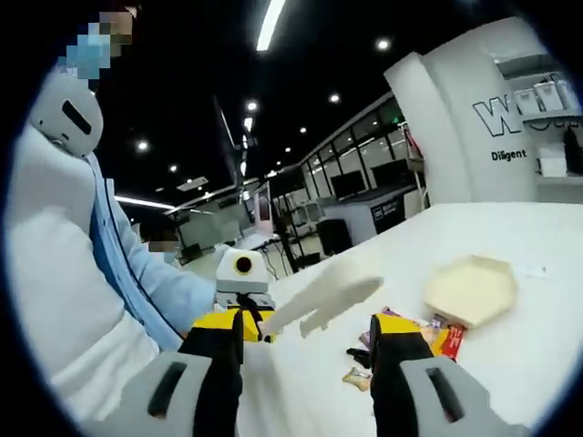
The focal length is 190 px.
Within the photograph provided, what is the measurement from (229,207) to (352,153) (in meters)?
3.46

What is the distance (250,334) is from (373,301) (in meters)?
0.33

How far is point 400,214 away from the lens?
7.475ft

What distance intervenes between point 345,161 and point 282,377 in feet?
16.55

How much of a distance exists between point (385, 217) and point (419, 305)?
6.910ft

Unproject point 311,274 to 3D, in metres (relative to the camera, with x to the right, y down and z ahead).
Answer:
(0.032, 0.168, 0.668)

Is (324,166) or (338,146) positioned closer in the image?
(338,146)

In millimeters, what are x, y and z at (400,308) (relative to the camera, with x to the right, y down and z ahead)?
(200, 165, 330)

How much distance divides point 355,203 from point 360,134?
2.48m

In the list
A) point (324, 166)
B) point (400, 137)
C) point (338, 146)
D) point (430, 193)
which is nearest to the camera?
point (430, 193)

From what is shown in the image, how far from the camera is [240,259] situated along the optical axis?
0.26 metres

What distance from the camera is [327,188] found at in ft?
17.73

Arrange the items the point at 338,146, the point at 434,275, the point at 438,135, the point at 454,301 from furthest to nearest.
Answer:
the point at 338,146 → the point at 438,135 → the point at 434,275 → the point at 454,301

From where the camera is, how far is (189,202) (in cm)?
457.2

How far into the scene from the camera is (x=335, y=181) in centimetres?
301.3

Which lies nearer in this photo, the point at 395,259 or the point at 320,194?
the point at 395,259

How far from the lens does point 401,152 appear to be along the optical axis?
3.13 meters

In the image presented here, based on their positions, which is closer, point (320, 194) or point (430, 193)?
point (430, 193)

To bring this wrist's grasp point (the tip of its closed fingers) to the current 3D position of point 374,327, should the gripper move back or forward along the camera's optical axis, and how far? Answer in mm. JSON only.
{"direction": "back", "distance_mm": 40}

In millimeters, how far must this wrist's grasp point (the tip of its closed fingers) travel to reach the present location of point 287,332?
311

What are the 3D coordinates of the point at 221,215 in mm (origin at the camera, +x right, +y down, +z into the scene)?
(-2099, -312, 4727)

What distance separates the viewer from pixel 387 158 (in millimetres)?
3500

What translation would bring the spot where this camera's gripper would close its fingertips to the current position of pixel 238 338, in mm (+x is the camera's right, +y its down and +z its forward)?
(-44, 1, -45)

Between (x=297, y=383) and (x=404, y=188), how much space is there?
8.613 ft

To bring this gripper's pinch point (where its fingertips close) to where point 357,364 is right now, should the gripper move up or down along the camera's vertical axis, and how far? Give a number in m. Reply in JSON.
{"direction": "down", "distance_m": 0.161}

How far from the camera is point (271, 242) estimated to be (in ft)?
2.77

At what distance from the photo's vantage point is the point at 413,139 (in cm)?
211.5
